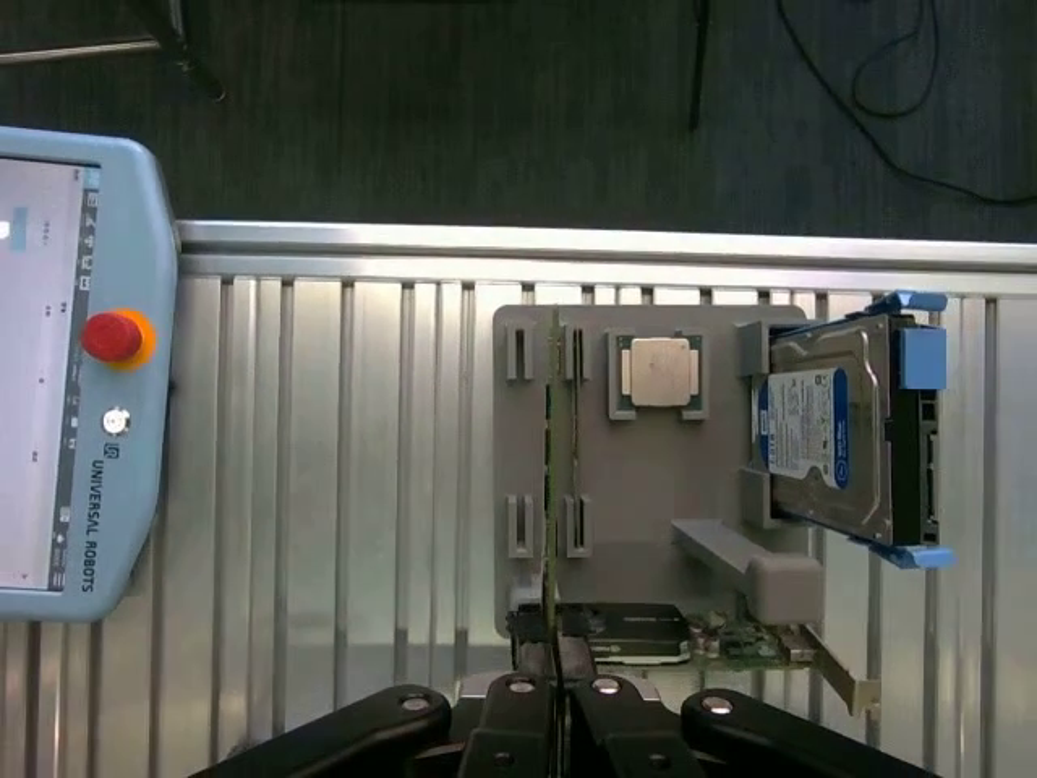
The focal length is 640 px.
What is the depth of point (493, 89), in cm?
127.1
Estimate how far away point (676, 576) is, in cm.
41.7
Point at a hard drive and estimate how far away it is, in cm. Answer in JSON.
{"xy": [835, 428], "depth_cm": 31.4}
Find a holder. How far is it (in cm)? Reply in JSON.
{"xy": [648, 504], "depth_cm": 41.7}
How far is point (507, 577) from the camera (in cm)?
41.3
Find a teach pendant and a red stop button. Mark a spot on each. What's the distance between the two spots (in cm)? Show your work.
Teach pendant: pixel (65, 373), depth ≈ 38.4 cm
Red stop button: pixel (114, 339), depth ≈ 36.3 cm
Gap across the image ≈ 4.7 cm
Depth gap = 38.4 − 36.3 = 2.1 cm
Straight-line distance = √(gap across the image² + depth gap²) = √(4.7² + 2.1²) = 5.1 cm
